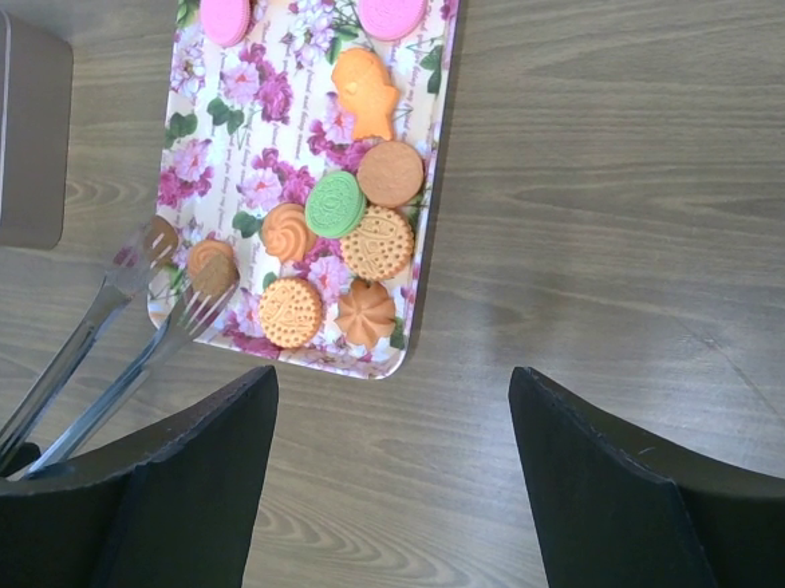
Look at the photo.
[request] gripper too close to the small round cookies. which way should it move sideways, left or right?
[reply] Right
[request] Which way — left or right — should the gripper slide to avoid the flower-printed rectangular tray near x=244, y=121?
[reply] Right
